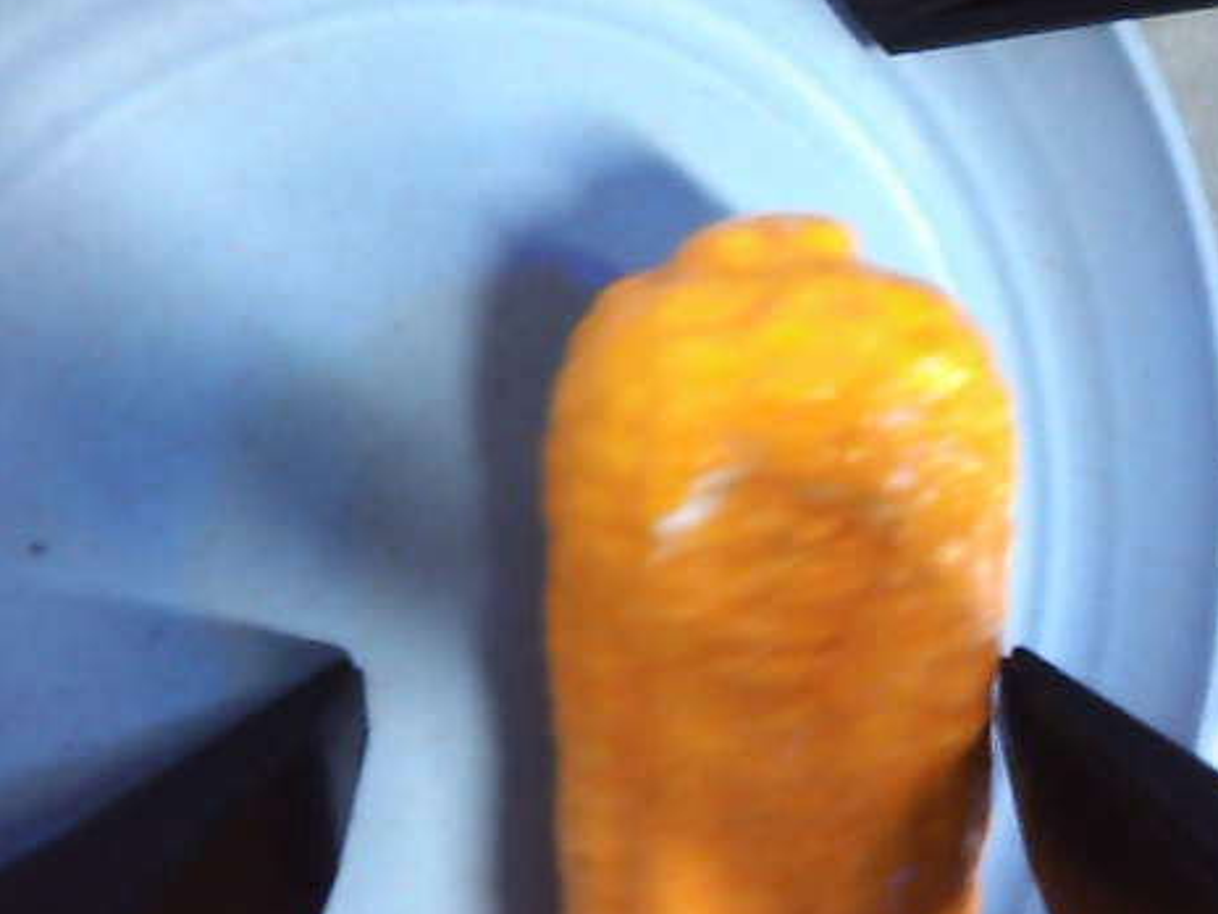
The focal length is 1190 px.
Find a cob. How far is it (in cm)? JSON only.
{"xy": [778, 610], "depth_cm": 10.8}
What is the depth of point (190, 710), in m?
0.123
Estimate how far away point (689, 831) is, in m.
0.113
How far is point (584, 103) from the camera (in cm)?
14.1
